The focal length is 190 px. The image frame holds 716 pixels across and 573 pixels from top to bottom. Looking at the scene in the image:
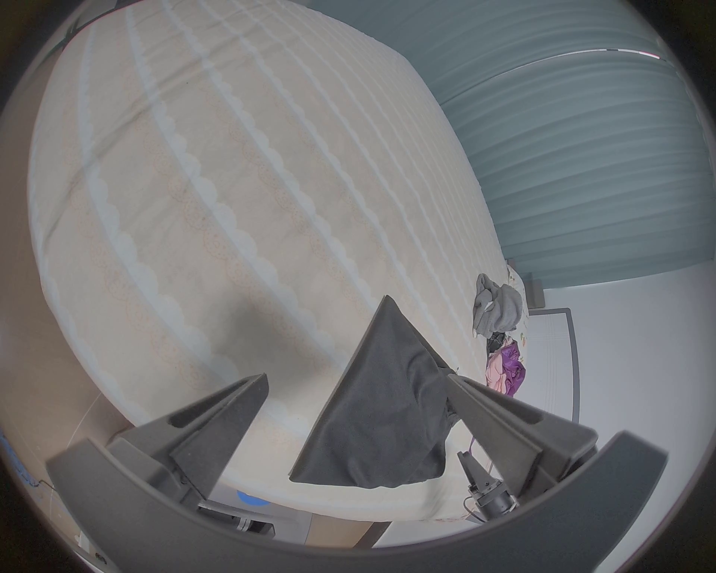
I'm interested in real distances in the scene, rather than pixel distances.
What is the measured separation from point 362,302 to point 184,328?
0.563 ft

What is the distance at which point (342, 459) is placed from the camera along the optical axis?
16.1 cm

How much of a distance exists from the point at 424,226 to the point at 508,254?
158.3 cm

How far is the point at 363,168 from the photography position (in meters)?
0.251

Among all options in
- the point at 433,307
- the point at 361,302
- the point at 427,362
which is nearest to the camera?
the point at 361,302

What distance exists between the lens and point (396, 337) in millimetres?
236

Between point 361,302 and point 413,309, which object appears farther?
point 413,309

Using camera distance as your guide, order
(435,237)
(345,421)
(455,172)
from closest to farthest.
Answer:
1. (345,421)
2. (435,237)
3. (455,172)

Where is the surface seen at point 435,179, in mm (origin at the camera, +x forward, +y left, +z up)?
(432, -198, 272)

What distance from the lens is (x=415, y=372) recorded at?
250mm

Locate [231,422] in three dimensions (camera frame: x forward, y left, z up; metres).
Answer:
(0.059, 0.050, -0.055)

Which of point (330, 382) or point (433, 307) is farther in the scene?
point (433, 307)

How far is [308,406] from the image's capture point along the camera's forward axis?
16.1 centimetres

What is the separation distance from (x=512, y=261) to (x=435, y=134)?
1395 mm

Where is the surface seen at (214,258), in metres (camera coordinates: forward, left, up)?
(0.126, 0.109, 0.021)

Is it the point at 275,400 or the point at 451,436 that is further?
the point at 451,436

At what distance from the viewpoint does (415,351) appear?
0.844 ft

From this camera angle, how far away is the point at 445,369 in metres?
0.323

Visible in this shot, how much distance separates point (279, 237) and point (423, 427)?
32.7 centimetres

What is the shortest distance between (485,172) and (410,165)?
1.250 m

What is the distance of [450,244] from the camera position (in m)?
0.423

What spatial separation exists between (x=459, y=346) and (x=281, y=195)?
446mm

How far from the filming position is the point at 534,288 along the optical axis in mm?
1256
